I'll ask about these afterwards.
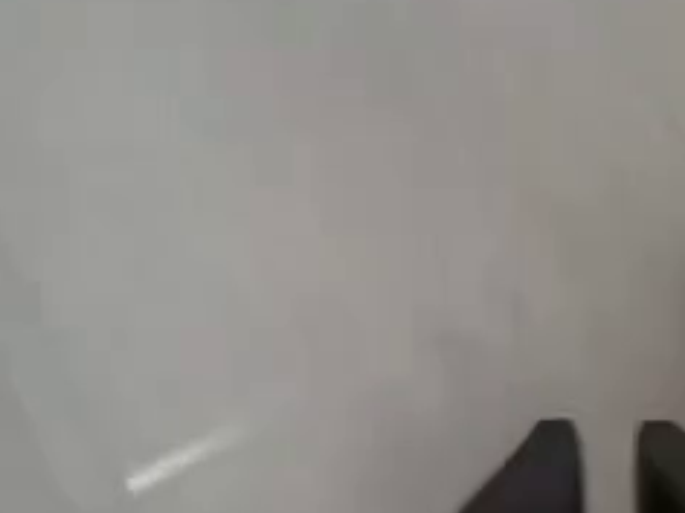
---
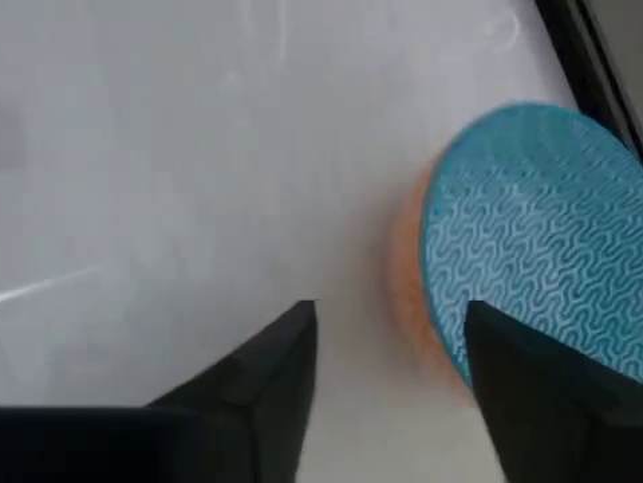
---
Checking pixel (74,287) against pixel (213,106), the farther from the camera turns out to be pixel (213,106).
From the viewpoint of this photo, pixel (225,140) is 0.18 meters away.
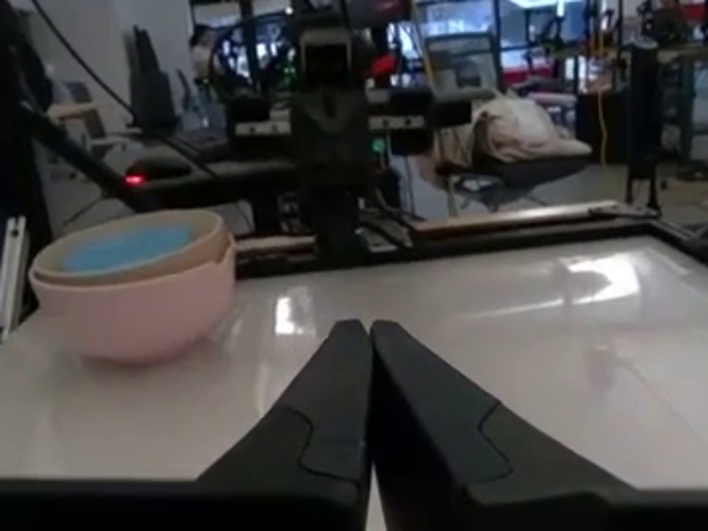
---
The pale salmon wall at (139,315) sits 0.52 meters from the camera.
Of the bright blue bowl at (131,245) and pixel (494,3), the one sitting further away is pixel (494,3).
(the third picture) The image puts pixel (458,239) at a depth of 0.80 meters.
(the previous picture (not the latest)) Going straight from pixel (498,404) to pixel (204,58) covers 0.17 meters.
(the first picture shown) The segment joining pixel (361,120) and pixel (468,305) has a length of 0.05 meters.
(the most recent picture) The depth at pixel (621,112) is 3.34 meters.
